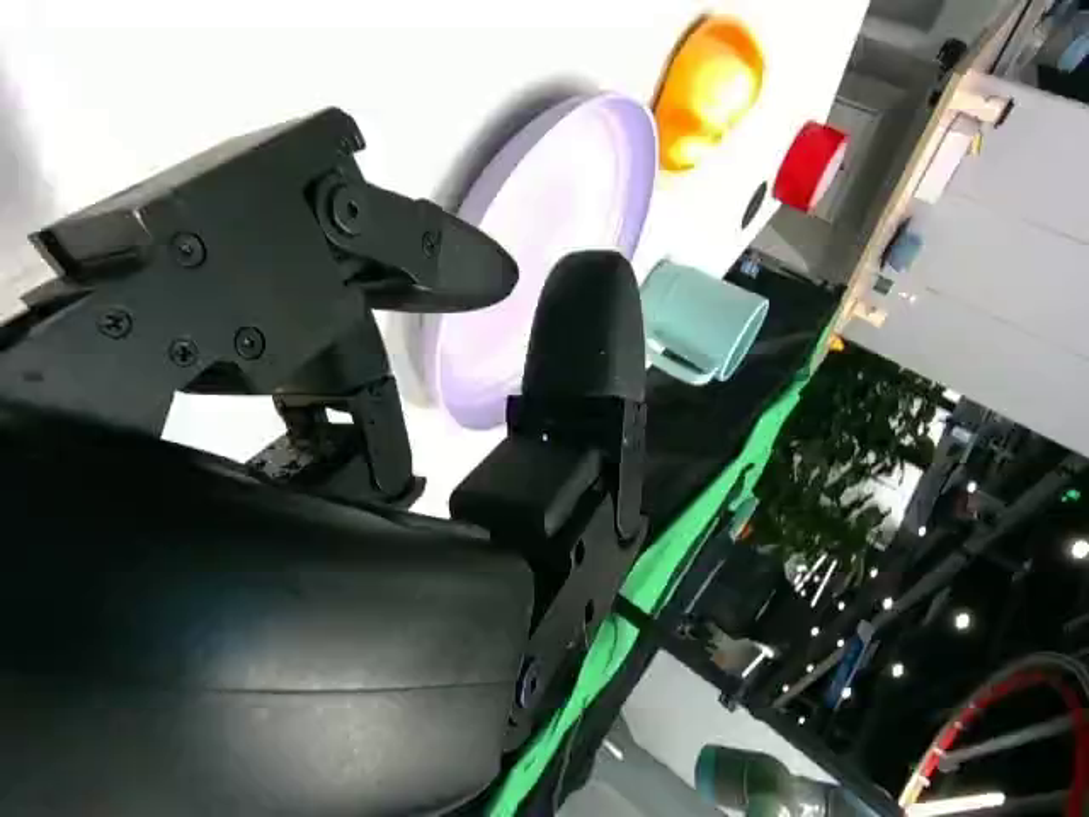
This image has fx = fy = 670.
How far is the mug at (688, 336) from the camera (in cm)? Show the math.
Actual span ≈ 8.8 cm
Edge pixels: (672, 375), (714, 278)
Apparent span = √((714 − 672)² + (375 − 278)²) = 106 px
Distance from the camera = focal length × actual span / apparent span = 670 × 8.8 / 106 = 55.6 cm
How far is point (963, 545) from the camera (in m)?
3.893
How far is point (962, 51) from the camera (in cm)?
180.8
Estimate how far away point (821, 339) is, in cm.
117.1
